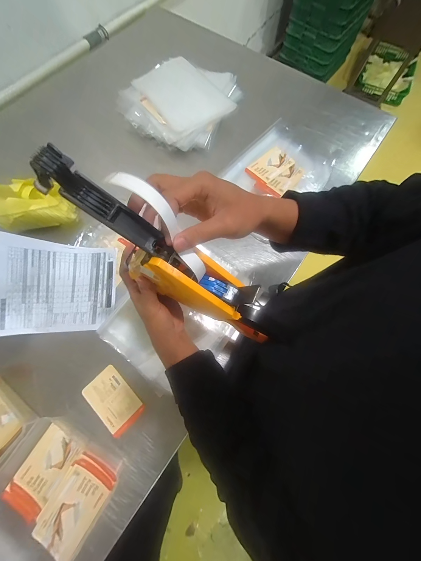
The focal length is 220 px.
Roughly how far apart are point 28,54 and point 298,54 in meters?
2.036

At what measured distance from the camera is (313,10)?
155.1 cm

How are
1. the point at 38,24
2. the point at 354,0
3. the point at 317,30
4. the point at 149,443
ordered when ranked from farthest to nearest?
1. the point at 317,30
2. the point at 354,0
3. the point at 38,24
4. the point at 149,443

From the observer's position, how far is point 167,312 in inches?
12.36

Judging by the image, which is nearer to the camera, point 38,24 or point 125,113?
point 125,113

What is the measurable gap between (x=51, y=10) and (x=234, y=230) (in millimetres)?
1168

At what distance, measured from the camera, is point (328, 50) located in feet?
5.792

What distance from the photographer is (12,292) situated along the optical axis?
1.644ft

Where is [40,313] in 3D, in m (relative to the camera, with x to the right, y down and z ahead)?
(-0.408, 0.080, 0.531)

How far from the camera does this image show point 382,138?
705 millimetres

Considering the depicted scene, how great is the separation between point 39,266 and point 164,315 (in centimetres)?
42.6

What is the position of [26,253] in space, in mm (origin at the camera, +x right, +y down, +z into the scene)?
(-427, -62, 515)

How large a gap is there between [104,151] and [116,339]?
572 mm

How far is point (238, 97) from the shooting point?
760 millimetres

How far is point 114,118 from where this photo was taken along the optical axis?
681 mm

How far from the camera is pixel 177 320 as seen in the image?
0.350m

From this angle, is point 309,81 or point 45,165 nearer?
point 45,165

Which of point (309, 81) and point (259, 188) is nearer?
point (259, 188)

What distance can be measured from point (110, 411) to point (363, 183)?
0.628 metres

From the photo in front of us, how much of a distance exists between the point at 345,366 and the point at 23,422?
1.955 feet

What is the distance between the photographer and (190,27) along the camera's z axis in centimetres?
89.5

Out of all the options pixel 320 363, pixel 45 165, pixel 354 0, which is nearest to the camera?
pixel 45 165

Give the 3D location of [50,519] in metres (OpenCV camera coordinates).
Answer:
(-0.295, 0.440, 0.406)
